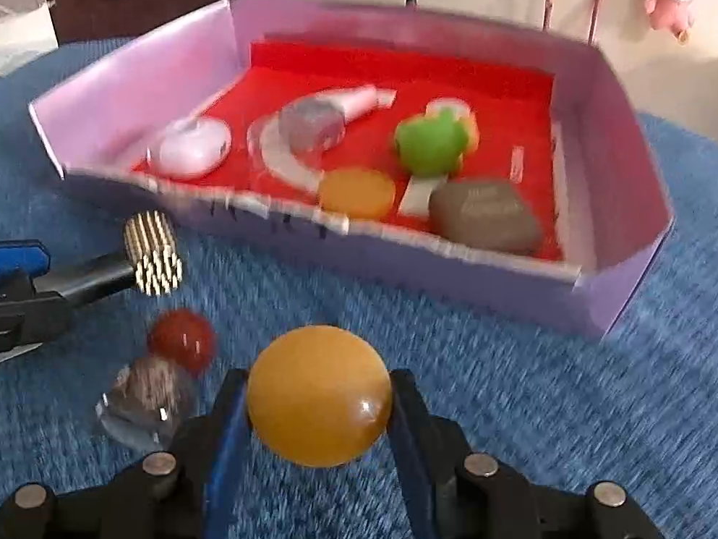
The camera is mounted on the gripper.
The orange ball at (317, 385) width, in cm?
3.5 cm
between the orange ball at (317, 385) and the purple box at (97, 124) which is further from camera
the purple box
